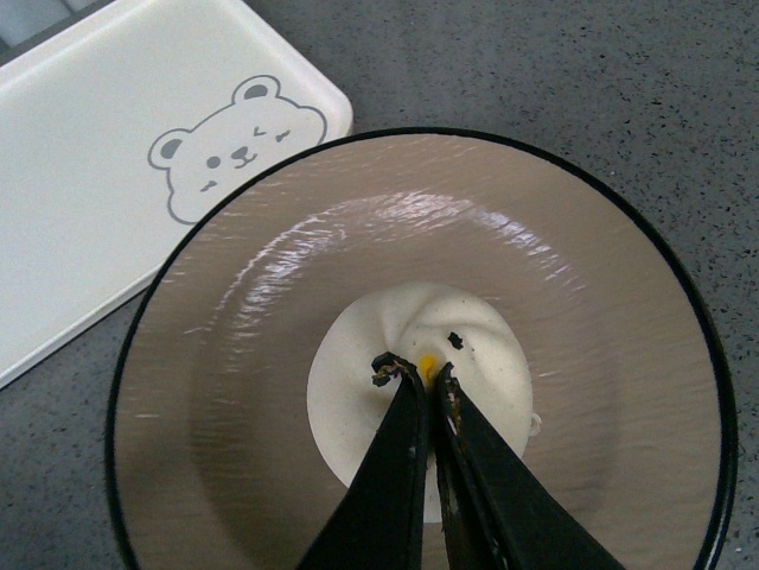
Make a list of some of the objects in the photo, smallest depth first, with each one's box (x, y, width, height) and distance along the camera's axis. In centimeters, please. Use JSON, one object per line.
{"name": "white round dough", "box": [307, 281, 225, 241], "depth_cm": 10.7}
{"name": "brown glass plate", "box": [107, 129, 629, 441], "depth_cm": 17.9}
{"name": "white bear tray", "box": [0, 0, 352, 387], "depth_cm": 33.1}

